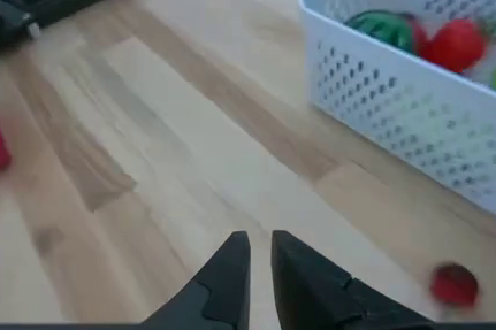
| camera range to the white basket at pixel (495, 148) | 0.196 m |
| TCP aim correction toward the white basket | right 0.132 m and up 0.002 m |
